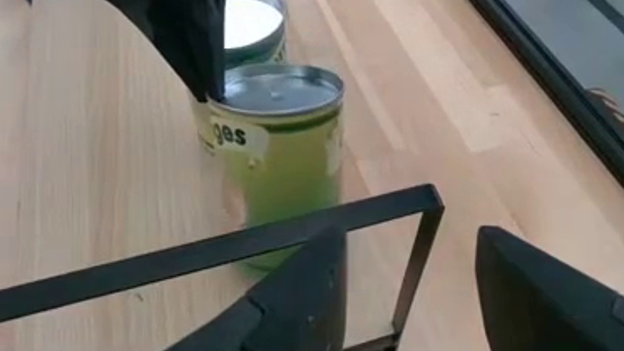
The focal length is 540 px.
* **depth reading for the point at (534, 293):** 74 mm.
* **dist the point at (591, 295) to the point at (322, 167):** 189 mm.
* **depth gap the point at (39, 66) vs the point at (591, 295):** 408 mm.
* **sensor-to-point at (51, 226) distance:** 389 mm.
* **the point at (322, 167) depth (from camera):** 255 mm.
* **range to the point at (97, 346):** 277 mm.
